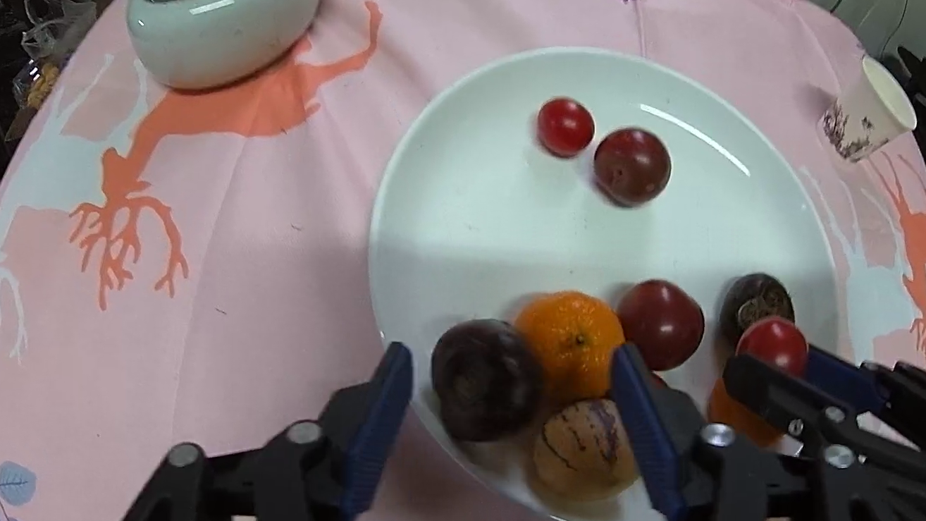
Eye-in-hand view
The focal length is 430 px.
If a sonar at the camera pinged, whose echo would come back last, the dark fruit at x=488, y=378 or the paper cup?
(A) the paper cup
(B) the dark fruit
(A)
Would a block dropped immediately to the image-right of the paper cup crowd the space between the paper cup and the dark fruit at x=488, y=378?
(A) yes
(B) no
(B)
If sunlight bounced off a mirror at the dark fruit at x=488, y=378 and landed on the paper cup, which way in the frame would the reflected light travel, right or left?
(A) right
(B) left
(A)
